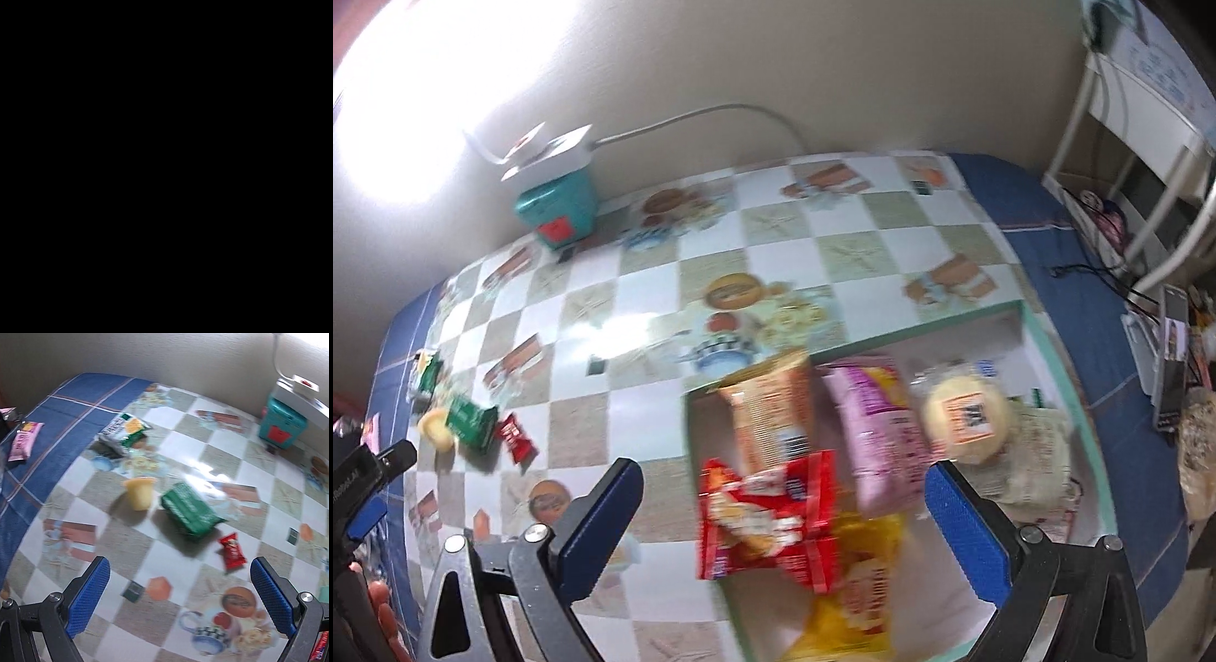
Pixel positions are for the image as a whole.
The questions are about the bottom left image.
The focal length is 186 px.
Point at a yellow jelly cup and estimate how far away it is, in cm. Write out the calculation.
Pixel: (139, 492)
Endpoints: (140, 477), (140, 511)
Span in pixels = 511 - 477 = 34 px
True span ≈ 4.2 cm
Depth = focal length × true span / span in pixels = 186 × 4.2 / 34 = 23.0 cm
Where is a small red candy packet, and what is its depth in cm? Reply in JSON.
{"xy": [232, 550], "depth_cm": 22.0}
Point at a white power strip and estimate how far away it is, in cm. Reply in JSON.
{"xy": [305, 401], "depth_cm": 21.9}
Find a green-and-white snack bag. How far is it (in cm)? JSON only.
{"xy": [124, 429], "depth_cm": 27.0}
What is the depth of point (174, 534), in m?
0.237
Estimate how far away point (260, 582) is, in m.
0.095
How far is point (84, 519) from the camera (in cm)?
23.3
